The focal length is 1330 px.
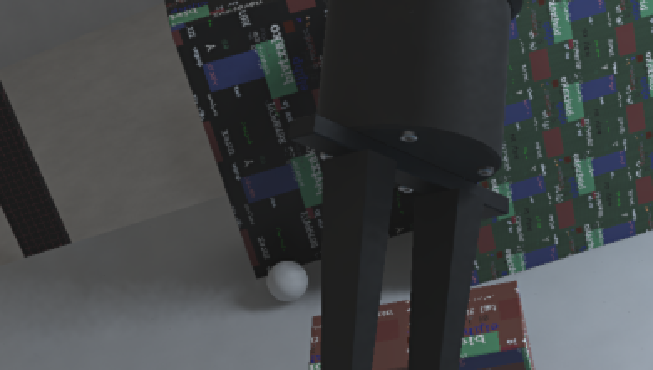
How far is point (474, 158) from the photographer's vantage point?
38.8 cm

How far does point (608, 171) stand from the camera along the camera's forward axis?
2.991 ft

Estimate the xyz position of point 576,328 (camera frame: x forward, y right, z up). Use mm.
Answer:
(872, 167, -96)

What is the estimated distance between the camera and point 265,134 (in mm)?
957

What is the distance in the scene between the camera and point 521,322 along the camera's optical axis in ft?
2.532

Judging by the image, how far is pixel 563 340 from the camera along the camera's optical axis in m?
0.865

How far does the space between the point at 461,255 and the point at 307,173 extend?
58.7cm

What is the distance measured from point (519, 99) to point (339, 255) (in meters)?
0.523

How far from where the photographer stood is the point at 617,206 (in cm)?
92.7

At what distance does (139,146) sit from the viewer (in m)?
2.917

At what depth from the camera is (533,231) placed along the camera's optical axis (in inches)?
36.43

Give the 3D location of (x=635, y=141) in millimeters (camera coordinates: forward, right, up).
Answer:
(903, 212, 31)

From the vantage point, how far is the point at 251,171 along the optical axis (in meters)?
0.969

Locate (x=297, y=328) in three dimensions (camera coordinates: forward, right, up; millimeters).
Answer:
(949, -21, -103)
